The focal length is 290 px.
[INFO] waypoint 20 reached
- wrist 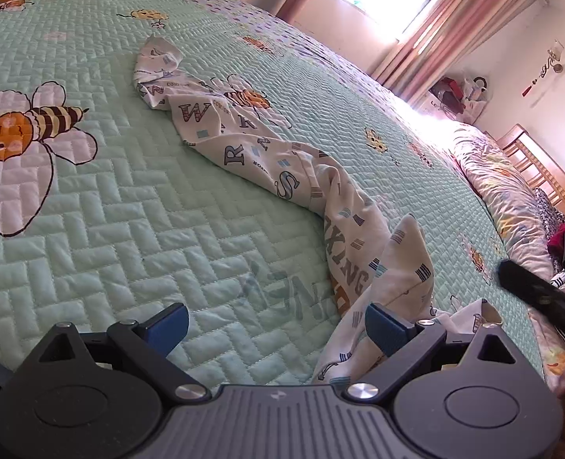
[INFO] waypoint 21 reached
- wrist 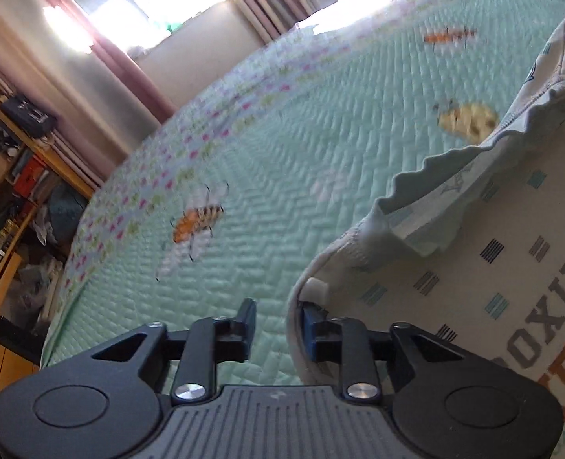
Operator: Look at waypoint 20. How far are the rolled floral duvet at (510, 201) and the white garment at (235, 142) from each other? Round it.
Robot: 115 centimetres.
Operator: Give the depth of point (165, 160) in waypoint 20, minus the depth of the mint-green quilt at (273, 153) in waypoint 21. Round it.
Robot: -21 centimetres.
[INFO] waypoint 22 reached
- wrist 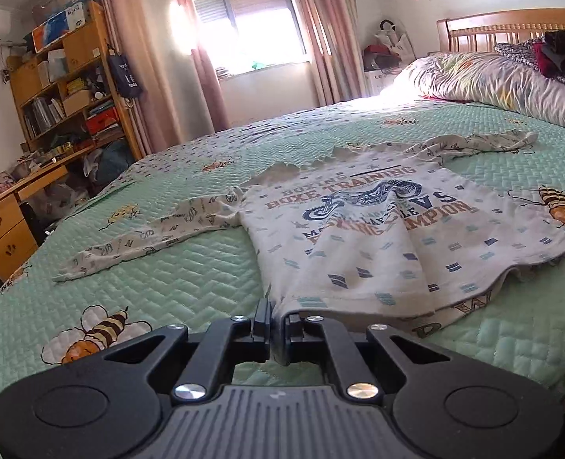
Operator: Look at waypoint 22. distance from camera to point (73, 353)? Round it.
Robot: 23 centimetres.
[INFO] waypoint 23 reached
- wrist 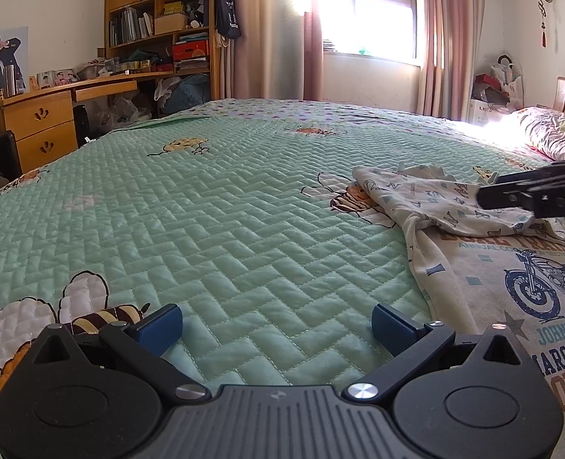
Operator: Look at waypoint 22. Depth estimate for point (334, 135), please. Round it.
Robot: 81 centimetres.
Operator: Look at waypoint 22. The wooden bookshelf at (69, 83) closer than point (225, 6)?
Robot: Yes.
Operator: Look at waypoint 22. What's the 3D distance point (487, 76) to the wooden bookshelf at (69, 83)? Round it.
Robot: 277 centimetres.
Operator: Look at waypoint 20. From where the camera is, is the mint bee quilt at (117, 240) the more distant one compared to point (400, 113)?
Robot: No.
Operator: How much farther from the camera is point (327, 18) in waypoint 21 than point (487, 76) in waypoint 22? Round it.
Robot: 14 centimetres.
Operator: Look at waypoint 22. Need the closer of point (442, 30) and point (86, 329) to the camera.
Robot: Point (86, 329).
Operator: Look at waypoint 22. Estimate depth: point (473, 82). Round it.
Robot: 91 centimetres.
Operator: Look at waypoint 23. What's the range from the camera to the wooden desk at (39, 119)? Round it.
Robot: 86 centimetres.
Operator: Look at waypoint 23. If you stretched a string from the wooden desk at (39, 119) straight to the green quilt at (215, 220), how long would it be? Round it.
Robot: 124 centimetres.
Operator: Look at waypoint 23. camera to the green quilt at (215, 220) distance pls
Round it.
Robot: 25 centimetres.
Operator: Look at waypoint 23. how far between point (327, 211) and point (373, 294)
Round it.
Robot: 12 centimetres.
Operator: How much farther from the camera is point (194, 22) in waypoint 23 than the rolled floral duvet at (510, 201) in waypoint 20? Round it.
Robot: 79 centimetres.
